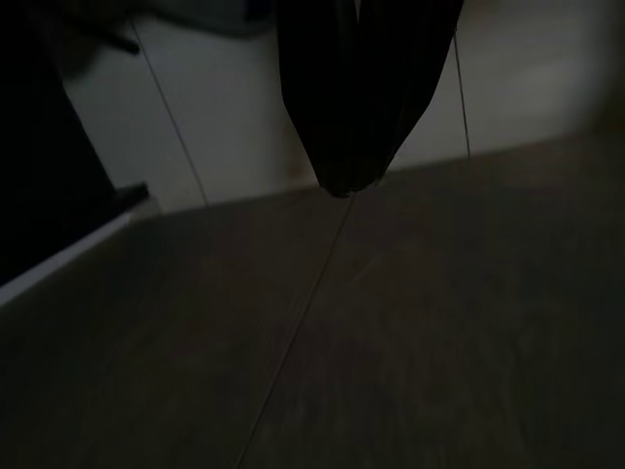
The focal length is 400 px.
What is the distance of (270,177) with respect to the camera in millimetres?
829

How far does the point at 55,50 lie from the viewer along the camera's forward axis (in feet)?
2.628
